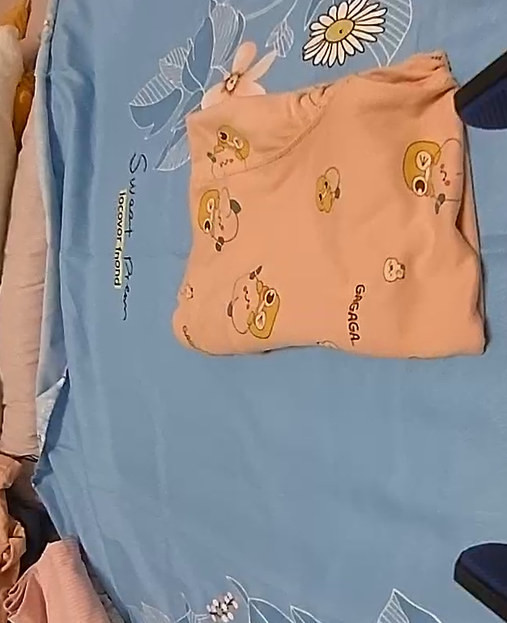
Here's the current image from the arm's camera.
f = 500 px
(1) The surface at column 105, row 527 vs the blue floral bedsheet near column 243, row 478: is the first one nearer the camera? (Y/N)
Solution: N
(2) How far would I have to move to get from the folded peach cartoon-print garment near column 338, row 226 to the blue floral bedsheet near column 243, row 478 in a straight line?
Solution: 215 millimeters
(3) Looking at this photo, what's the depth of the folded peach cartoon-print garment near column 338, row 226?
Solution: 281 millimeters
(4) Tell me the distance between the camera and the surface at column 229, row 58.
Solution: 410 millimeters
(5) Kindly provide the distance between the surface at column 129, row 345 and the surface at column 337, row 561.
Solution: 304 millimeters
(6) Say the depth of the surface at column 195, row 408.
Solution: 425 millimeters
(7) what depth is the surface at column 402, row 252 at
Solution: 252 millimeters
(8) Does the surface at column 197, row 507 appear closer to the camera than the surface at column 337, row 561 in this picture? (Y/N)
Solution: N
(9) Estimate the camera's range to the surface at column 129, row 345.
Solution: 509 millimeters
